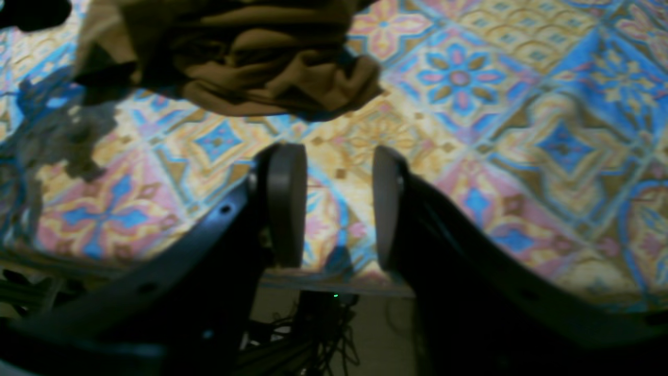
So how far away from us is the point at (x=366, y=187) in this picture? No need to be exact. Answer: 20 centimetres.
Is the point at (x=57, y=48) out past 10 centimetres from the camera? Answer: Yes.
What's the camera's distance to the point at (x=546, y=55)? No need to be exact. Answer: 23 centimetres.
